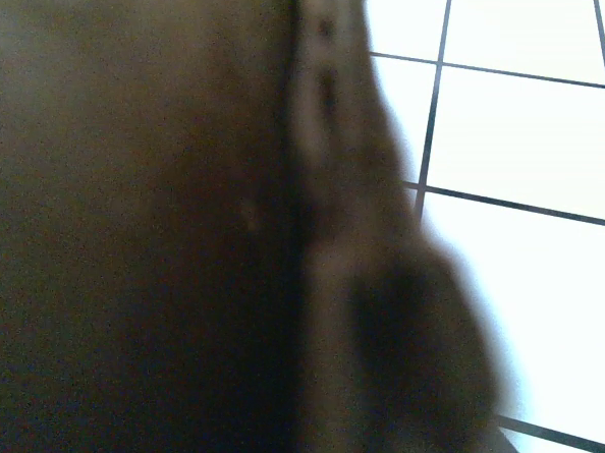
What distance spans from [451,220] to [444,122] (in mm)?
65

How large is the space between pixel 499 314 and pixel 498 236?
3.8 cm

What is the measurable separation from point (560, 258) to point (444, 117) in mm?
96

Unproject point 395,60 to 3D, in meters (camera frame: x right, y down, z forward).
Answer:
(0.059, -0.106, 0.254)

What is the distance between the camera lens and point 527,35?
26.3cm

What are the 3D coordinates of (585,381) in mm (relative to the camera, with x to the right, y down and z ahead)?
(109, 60, 153)

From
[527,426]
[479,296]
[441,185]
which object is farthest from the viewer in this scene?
[441,185]

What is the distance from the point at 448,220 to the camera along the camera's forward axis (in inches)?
7.57

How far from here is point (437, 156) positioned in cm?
21.3

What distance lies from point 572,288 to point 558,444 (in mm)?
64

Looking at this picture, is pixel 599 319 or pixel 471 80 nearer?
pixel 599 319

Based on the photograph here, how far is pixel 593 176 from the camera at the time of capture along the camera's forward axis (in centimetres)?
20.2

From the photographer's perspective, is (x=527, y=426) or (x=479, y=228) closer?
(x=527, y=426)

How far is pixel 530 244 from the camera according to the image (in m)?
0.184

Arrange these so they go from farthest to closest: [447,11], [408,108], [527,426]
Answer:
[447,11] → [408,108] → [527,426]

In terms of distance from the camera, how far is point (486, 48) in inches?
10.12

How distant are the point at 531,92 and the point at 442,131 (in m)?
0.065

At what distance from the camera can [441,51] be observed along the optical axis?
0.257m

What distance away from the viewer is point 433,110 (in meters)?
0.230

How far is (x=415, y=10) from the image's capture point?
28.1cm

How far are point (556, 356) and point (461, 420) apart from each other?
0.124 meters

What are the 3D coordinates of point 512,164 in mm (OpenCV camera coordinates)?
(110, -32, 208)

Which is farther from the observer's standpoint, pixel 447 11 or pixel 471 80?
pixel 447 11
